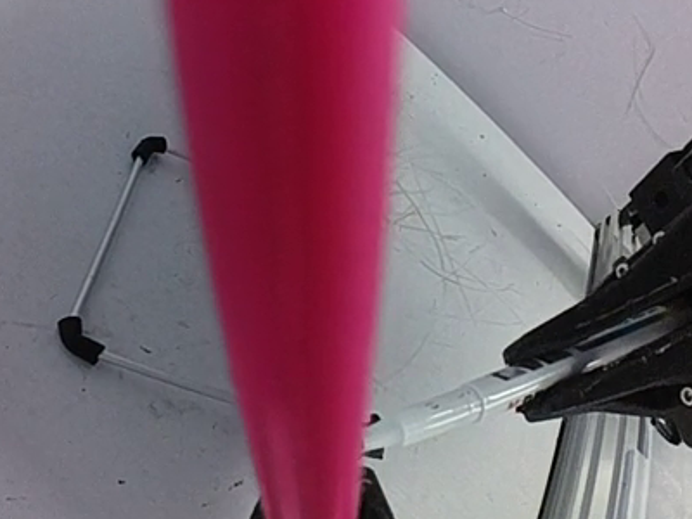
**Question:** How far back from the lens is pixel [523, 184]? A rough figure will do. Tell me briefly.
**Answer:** Approximately 0.66m.

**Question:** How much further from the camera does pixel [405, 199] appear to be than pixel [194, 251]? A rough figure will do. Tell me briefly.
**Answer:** Roughly 0.16m.

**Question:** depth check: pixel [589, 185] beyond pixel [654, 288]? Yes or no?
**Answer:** Yes.

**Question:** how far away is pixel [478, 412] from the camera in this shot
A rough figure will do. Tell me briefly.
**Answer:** The depth is 0.13m.

